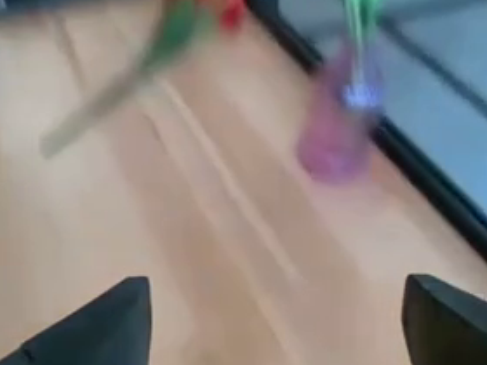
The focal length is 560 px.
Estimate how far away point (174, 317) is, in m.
0.43
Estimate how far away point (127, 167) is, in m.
0.53
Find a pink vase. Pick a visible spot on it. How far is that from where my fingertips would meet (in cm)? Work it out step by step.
Where the fingertips would meet: at (270, 309), depth ≈ 10.9 cm
Pink vase: at (345, 112), depth ≈ 47.3 cm
Ahead = object depth - fingertip depth = 47.3 - 10.9 = 36.4 cm
Right of the fingertips ≈ 9.9 cm
Down from the fingertips ≈ -10.4 cm
Straight-line distance = sqrt(ahead^2 + right^2 + down^2) = sqrt(36.4^2 + 9.9^2 + (-10.4)^2) = 39.1 cm
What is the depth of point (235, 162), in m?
0.54
